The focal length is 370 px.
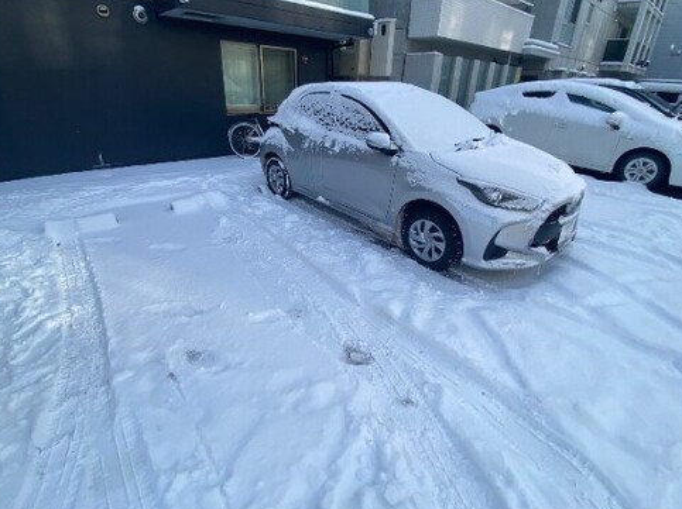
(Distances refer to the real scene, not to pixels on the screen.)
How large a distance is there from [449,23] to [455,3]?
0.48 m

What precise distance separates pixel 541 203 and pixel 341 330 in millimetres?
1998

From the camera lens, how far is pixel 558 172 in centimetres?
354

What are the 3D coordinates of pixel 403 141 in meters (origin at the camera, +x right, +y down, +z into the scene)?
(0.62, -1.12, 3.59)

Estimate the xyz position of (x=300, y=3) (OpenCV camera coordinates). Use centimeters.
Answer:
(-77, -477, 677)

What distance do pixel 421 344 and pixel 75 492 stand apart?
204 centimetres

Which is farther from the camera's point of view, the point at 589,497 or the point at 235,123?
the point at 235,123

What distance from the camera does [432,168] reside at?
3.37m

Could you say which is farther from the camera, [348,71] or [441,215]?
[348,71]

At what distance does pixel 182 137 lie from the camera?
290 inches

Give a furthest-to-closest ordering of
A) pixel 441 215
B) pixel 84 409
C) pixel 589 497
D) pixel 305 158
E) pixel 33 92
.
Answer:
pixel 33 92 > pixel 305 158 > pixel 441 215 > pixel 84 409 > pixel 589 497

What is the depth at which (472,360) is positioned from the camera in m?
2.51

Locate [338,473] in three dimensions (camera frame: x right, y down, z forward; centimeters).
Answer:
(-1, 105, 183)

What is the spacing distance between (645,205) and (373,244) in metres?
4.32

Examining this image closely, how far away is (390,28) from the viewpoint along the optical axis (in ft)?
29.9

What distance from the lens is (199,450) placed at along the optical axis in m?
1.91

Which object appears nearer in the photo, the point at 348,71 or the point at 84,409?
the point at 84,409

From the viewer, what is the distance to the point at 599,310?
3.04 m

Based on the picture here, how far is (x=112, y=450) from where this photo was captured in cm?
192

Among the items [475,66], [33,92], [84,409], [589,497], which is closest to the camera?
[589,497]

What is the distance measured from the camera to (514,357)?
2.54 m

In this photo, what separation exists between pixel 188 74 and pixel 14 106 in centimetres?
276

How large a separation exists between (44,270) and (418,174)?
3.60 meters
